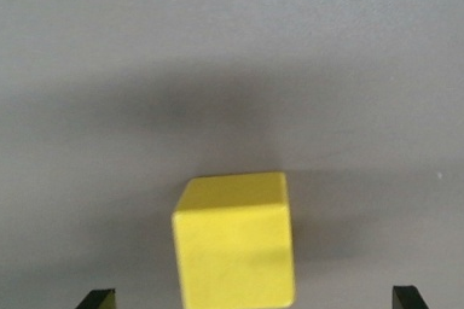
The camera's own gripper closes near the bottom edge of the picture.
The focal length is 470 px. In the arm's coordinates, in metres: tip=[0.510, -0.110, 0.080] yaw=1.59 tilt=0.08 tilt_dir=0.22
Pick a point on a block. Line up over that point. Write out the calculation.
Block: pixel (236, 244)
Spot straight below the gripper: (258, 248)
Gap right in the picture: about -0.009 m
Gap up in the picture: about 0.002 m
Picture right, in the arm's axes = (cos(yaw), sin(yaw)) = (cos(1.59), sin(1.59)) = (-0.019, 1.000)
Picture up, in the arm's axes = (-sin(yaw), cos(yaw)) = (-1.000, -0.019)
Move = gap right * picture right + gap up * picture up = -0.009 * (-0.019, 1.000) + 0.002 * (-1.000, -0.019) = (-0.002, -0.009) m
New position = tip + move = (0.510, -0.110) + (-0.002, -0.009) = (0.508, -0.119) m
Distance to move = sqrt((-0.002)^2 + (-0.009)^2) = 0.009 m
Already lined up (within 0.02 m)? 0.009 < 0.02, so yes
